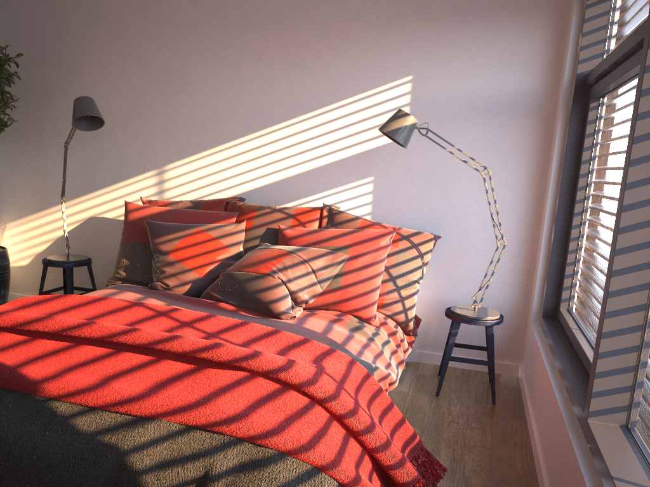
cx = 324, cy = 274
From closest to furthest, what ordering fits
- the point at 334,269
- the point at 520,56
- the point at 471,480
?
the point at 471,480 < the point at 334,269 < the point at 520,56

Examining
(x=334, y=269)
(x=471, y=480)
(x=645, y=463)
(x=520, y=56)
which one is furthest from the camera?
(x=520, y=56)

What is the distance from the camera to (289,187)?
3.88 m

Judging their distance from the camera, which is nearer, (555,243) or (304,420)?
(304,420)

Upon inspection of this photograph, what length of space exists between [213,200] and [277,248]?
0.95 meters

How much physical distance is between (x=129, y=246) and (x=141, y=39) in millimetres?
1581

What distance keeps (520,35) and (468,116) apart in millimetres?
542

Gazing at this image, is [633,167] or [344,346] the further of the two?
[344,346]

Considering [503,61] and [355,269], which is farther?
[503,61]

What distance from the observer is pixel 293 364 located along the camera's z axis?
6.44 ft

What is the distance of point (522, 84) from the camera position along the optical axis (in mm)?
3387

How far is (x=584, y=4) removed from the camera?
307cm

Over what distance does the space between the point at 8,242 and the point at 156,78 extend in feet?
6.16

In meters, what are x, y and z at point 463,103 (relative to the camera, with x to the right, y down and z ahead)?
(0.86, -1.07, 3.49)

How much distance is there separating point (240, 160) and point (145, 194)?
81 cm

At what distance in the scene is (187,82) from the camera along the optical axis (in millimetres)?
3944

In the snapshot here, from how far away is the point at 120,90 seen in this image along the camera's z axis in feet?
13.4

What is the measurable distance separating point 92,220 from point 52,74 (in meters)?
1.12

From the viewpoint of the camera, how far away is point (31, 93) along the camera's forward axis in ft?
14.1

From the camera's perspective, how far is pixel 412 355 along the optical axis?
147 inches

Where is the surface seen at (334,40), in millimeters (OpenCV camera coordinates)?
(64, -1514, 3630)

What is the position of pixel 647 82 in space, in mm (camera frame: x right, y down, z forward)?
(990, -590, 1724)

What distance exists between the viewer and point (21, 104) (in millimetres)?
4330
